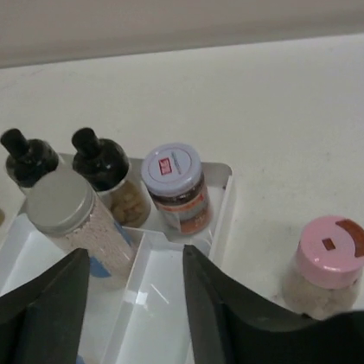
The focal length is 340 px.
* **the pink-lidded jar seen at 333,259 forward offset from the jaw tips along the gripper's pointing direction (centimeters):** 4.4
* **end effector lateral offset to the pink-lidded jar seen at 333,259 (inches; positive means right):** +5.4
